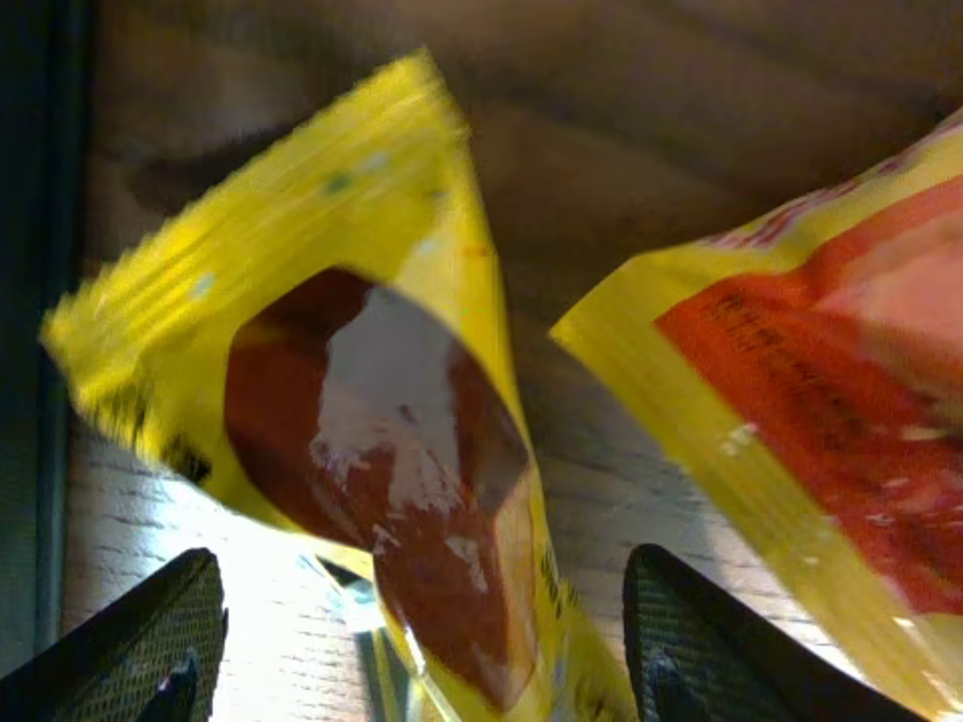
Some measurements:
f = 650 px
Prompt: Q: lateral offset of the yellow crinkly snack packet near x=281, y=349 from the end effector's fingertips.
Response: left 0.6 inches

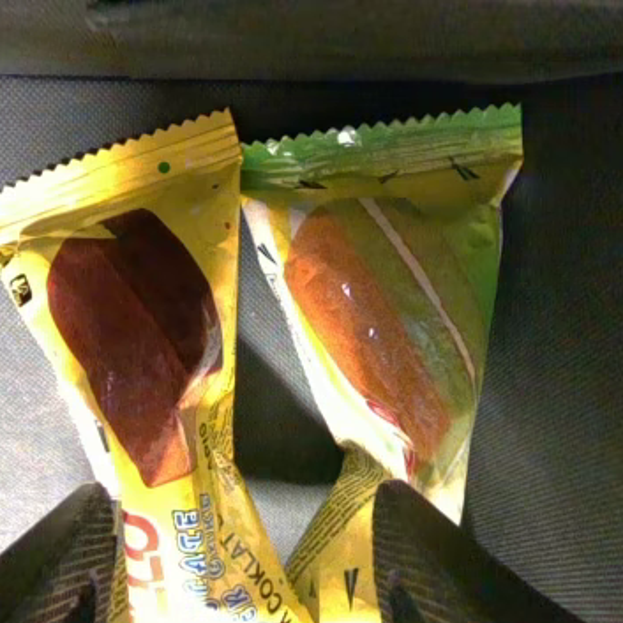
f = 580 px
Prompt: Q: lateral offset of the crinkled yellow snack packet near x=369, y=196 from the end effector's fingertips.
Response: right 1.0 inches

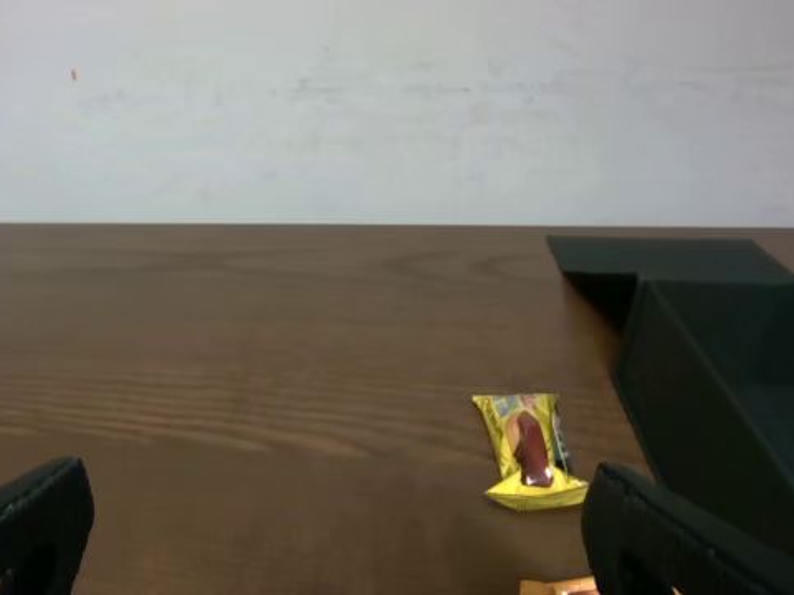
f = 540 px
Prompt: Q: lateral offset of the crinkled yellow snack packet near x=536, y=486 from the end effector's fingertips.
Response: right 4.1 inches

